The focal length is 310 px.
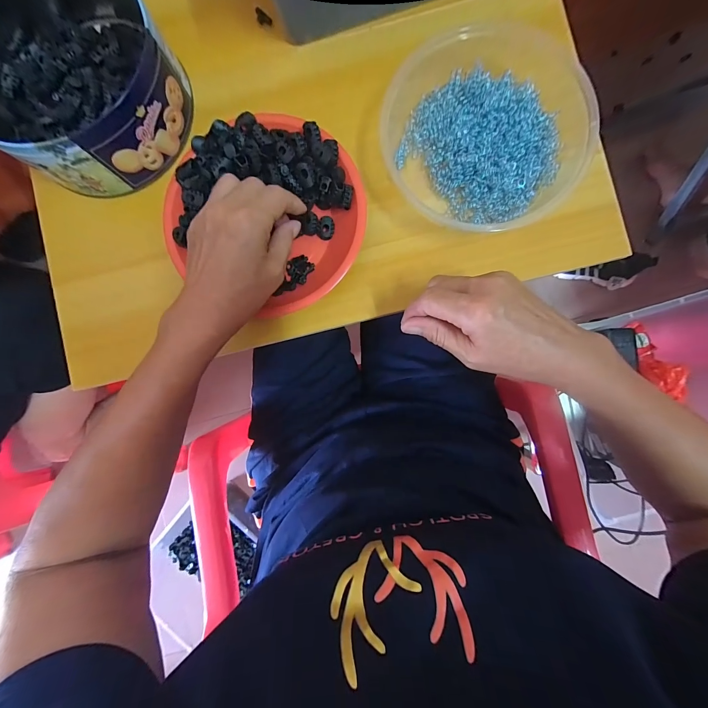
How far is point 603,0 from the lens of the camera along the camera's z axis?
0.804 m

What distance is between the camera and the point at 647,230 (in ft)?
2.741

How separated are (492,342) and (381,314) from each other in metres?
0.123

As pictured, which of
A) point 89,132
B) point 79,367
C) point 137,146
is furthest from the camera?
point 79,367

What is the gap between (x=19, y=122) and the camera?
30.6 centimetres

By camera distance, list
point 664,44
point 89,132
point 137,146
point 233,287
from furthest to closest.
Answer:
point 664,44 → point 137,146 → point 89,132 → point 233,287

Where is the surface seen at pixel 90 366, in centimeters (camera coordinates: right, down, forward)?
(-30.6, 1.5, 35.7)

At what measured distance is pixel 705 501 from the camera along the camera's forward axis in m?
0.229

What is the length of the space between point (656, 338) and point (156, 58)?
34.00 inches

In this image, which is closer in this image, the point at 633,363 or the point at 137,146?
the point at 137,146

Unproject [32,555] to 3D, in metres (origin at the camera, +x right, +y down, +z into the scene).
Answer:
(-0.220, 0.138, 0.211)

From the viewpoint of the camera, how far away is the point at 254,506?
404 millimetres

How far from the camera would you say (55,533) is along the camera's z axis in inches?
8.51

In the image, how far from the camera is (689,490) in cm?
23.4

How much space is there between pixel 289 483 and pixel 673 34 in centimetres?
143.3

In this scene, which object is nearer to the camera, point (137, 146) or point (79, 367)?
point (137, 146)

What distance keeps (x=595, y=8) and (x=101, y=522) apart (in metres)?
1.459

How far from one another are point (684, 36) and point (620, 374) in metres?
1.235

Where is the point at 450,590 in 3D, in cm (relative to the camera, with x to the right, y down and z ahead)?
(5.7, 14.1, 18.3)

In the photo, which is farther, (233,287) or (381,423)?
(381,423)

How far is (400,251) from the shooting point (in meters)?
0.318

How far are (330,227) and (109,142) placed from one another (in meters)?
0.210

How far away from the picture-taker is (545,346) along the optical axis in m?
0.219
